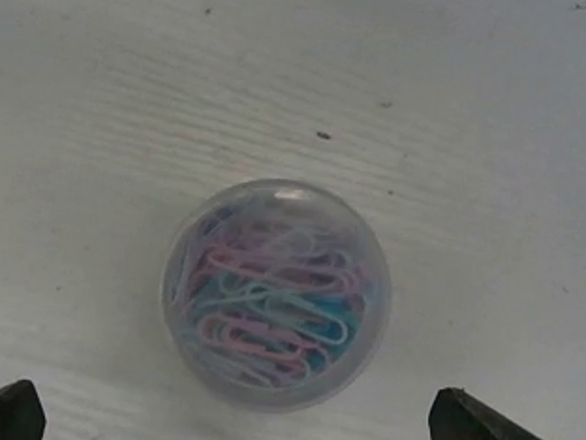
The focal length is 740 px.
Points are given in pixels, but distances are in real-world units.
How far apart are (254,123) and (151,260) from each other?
0.054m

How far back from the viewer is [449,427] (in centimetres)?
13.6

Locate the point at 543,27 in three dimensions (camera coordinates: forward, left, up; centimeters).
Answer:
(24.4, -7.9, 6.0)

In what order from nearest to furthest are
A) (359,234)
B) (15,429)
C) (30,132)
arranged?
(15,429) → (359,234) → (30,132)

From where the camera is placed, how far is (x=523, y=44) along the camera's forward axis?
0.243m

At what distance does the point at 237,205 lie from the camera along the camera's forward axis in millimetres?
190

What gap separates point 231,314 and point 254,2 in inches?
3.99

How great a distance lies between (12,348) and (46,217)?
0.142ft

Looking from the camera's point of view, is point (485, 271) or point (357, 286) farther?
point (485, 271)

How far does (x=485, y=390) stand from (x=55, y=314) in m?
0.144

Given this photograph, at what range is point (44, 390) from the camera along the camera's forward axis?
22.9cm

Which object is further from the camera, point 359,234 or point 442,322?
point 442,322

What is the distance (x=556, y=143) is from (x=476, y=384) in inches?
3.24

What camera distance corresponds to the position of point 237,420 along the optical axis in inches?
9.29

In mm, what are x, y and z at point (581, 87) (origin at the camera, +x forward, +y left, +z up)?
(245, -92, 42)

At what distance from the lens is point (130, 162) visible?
0.231 m

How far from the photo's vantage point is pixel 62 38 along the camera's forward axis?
228 millimetres

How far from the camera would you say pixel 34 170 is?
22.8cm

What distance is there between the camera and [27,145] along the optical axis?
0.746ft

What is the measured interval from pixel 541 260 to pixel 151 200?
5.06 inches

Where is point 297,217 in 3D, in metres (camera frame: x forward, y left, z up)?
(0.186, -0.001, 0.000)

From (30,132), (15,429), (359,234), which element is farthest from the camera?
(30,132)
